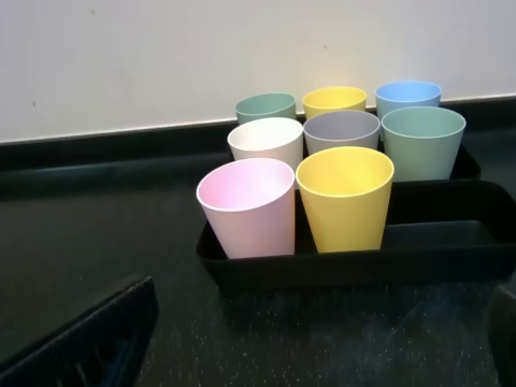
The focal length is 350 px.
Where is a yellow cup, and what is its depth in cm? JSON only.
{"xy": [345, 173], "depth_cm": 30.1}
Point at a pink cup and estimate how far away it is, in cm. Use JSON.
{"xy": [244, 191], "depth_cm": 30.2}
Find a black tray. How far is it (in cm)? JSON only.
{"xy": [459, 231], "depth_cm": 31.7}
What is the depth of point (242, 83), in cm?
46.6
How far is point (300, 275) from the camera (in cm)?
27.7
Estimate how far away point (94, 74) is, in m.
0.469
